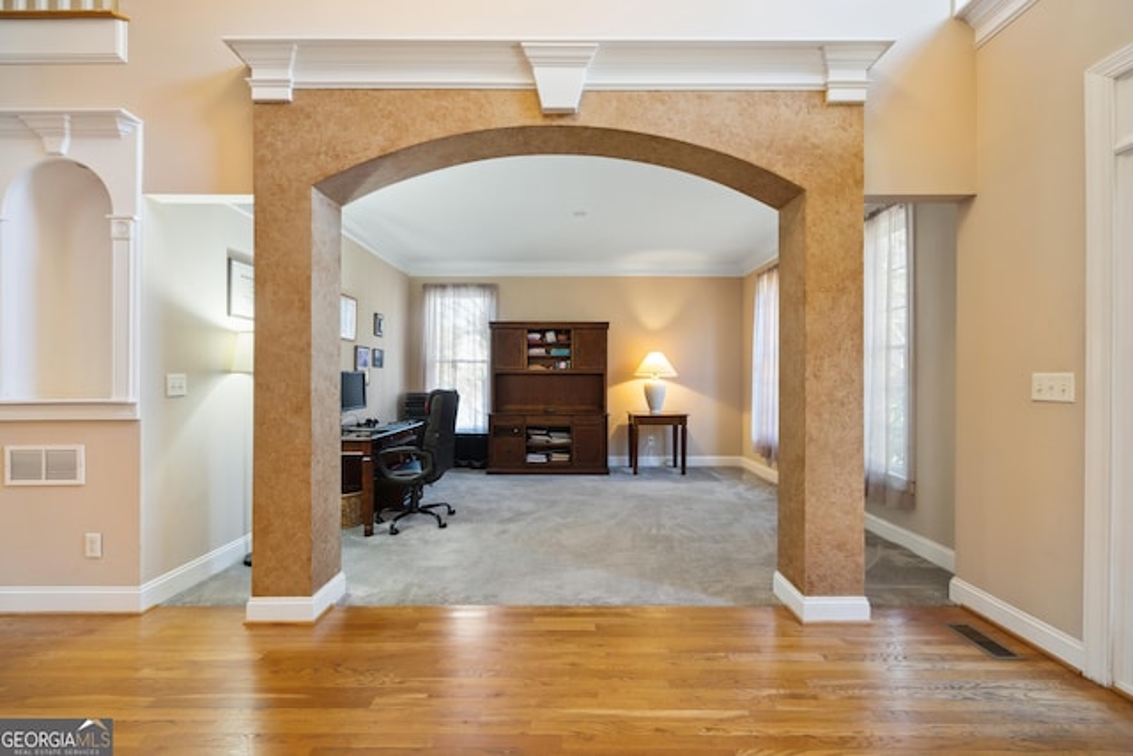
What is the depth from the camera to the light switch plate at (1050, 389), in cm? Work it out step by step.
Edge pixels: (1031, 387), (1075, 387)
Real size parallel to the image plane ≈ 18.6 cm
Size in pixels = 1075 - 1031 = 44 px
Focal length ≈ 510 px
Distance = focal length · real size / size in pixels = 510 · 18.6 / 44 = 215.6 cm
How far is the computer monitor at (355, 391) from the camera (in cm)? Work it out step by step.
Edge pixels: (353, 370), (353, 410)
Real size parallel to the image plane ≈ 36.0 cm
Size in pixels = 410 - 370 = 40 px
Distance = focal length · real size / size in pixels = 510 · 36.0 / 40 = 459.0 cm
